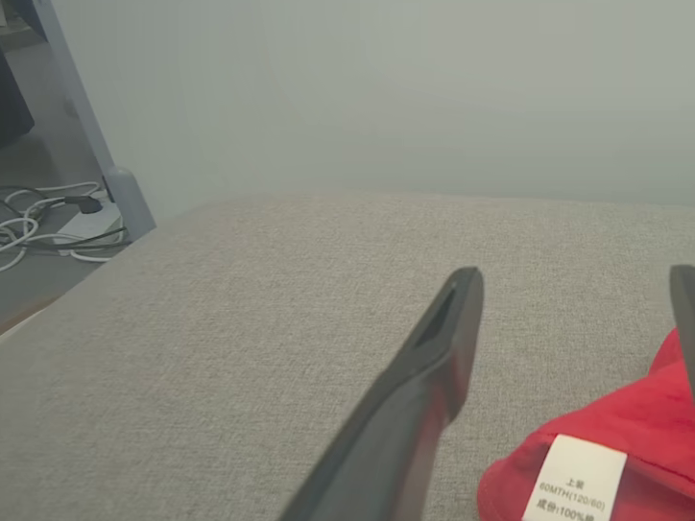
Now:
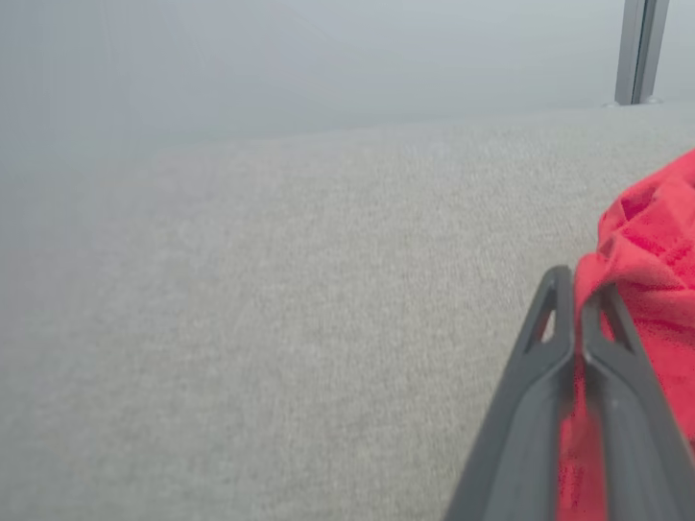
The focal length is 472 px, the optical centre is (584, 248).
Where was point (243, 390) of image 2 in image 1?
[474, 383]
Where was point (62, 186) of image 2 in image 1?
[325, 212]
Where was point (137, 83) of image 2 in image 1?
[352, 136]
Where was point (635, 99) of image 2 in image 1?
out of view
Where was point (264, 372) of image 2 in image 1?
[488, 373]
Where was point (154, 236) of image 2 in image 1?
[399, 261]
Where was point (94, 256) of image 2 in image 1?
[359, 268]
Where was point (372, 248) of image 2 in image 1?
[557, 298]
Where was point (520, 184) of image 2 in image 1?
[666, 267]
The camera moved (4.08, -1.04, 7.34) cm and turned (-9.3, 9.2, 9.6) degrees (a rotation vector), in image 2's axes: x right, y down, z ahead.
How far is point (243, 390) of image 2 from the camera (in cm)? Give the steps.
Same point in image 1: (474, 383)
Lens distortion: too large to triangulate
Estimated depth ≈ 17.8 cm
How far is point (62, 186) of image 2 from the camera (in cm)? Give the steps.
Same point in image 1: (325, 212)
Lens distortion: too large to triangulate
Estimated depth ≈ 28.6 cm
